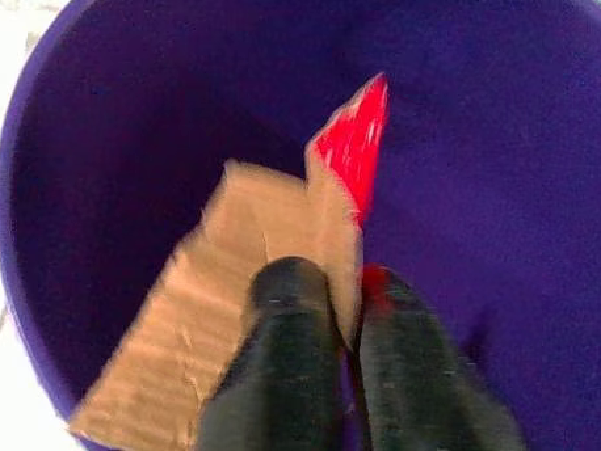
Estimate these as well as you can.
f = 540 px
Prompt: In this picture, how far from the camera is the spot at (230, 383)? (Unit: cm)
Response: About 6.3 cm

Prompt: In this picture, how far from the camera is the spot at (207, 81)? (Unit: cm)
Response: About 26.8 cm

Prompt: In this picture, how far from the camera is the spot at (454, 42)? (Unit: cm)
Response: About 28.4 cm

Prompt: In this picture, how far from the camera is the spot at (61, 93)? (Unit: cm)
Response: About 19.1 cm

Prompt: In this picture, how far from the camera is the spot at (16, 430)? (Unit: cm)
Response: About 60.8 cm

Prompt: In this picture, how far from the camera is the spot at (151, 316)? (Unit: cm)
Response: About 12.6 cm

